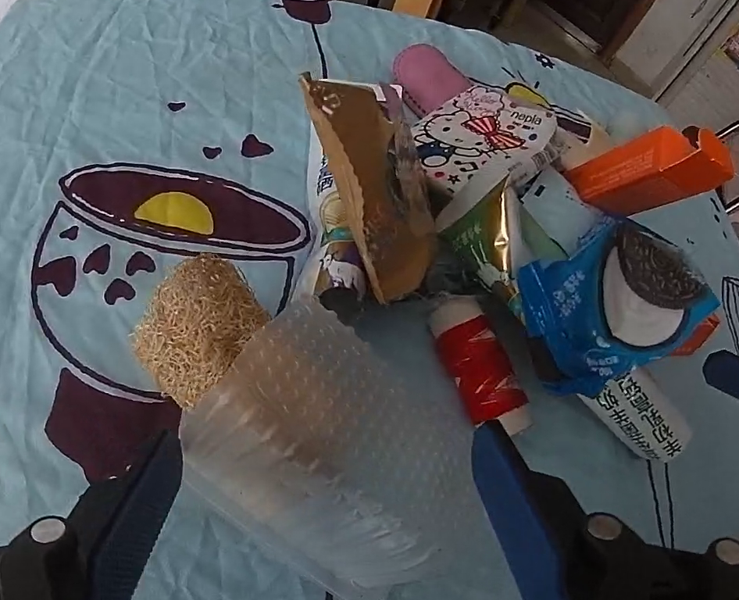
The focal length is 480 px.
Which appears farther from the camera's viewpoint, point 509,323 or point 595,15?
point 595,15

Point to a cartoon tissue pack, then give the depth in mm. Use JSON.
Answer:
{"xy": [486, 139], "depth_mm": 209}

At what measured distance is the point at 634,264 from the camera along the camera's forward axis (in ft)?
0.447

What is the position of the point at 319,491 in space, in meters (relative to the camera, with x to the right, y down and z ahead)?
(-0.011, 0.045, 0.106)

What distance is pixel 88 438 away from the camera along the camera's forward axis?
129 mm

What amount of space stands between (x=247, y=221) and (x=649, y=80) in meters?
2.896

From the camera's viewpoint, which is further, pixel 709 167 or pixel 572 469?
pixel 572 469

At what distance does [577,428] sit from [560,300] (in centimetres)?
9.2

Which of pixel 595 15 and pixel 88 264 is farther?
pixel 595 15

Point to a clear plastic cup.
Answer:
(322, 444)

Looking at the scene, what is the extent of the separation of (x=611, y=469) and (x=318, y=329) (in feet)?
0.496

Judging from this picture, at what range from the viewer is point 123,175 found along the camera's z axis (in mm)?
177

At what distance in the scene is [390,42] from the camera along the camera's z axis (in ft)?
0.931

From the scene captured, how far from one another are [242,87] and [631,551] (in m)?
0.244

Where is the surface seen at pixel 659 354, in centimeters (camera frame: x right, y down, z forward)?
(8.7, 1.5, 12.5)

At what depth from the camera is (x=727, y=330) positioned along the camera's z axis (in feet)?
0.900

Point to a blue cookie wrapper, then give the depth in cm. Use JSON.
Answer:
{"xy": [611, 295], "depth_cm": 13.2}

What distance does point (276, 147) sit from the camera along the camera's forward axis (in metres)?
0.209

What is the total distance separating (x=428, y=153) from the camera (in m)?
0.204

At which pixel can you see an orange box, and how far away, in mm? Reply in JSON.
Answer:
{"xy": [650, 170], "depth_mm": 169}

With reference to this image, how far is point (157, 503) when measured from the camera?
0.086 metres

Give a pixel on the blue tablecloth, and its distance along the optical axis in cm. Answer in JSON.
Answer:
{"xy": [9, 131], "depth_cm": 16.9}
